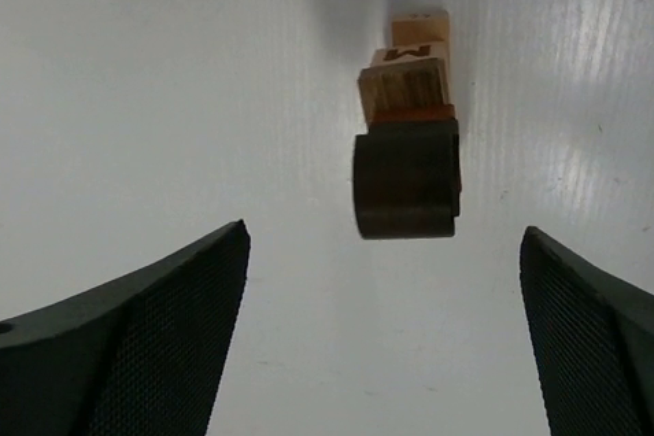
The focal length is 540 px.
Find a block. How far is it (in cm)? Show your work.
Location: (412, 29)
Edge pixels: (391, 30), (450, 28)
Apparent span = sqrt((450 - 391)^2 + (30 - 28)^2) = 59 px
True span: about 2.5 cm
Distance = focal length * true span / apparent span = 540 * 2.5 / 59 = 22.9 cm
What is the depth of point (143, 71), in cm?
25.8
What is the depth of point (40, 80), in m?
0.26
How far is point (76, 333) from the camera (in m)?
0.07
